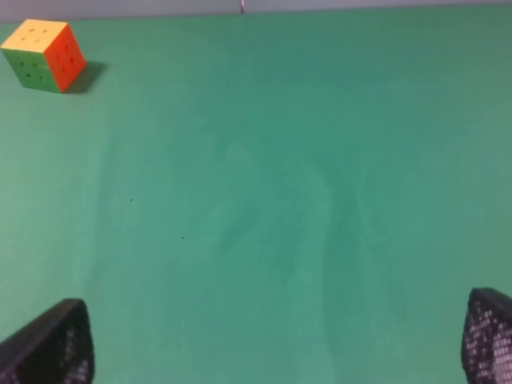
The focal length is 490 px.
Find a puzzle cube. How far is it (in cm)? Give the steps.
Pixel: (44, 54)
Edges: (25, 21), (66, 90)
Size in pixels = sqrt((66 - 25)^2 + (90 - 21)^2) = 80 px
Real size: about 9.0 cm
Depth = focal length * real size / size in pixels = 490 * 9.0 / 80 = 55.1 cm
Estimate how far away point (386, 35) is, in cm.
61.1
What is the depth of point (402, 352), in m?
0.355
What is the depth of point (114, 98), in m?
0.560
